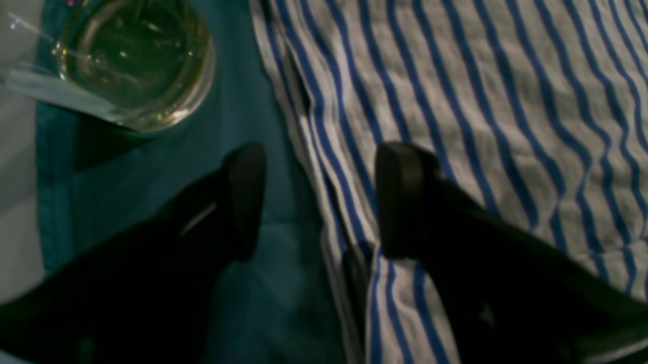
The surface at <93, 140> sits 19 centimetres from the camera.
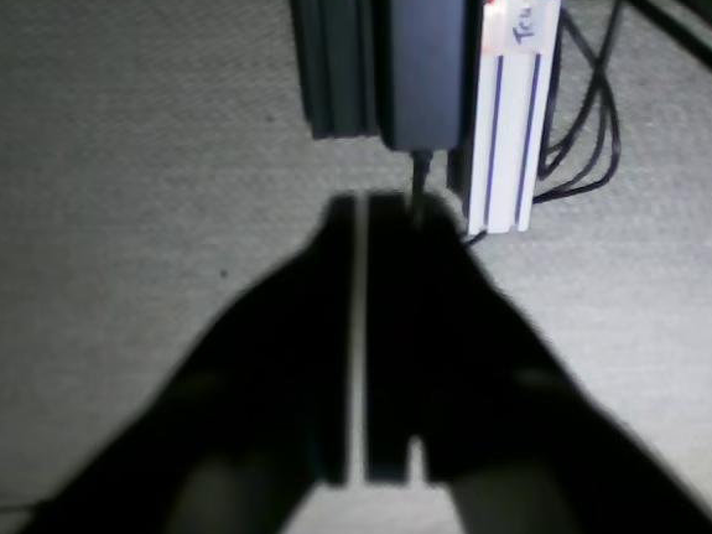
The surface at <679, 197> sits 72 centimetres from the camera.
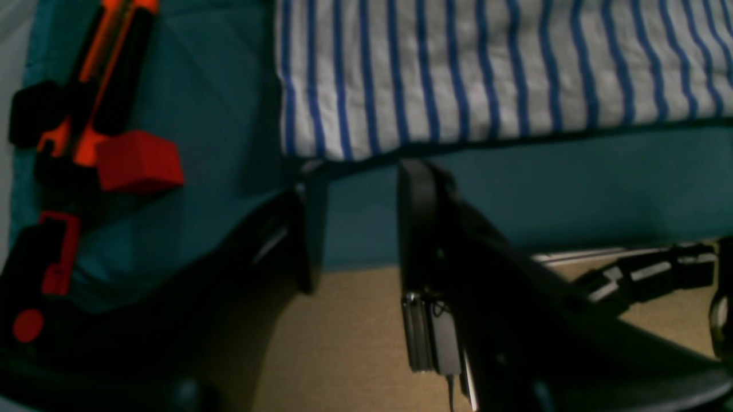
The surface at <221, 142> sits 21 centimetres from the camera.
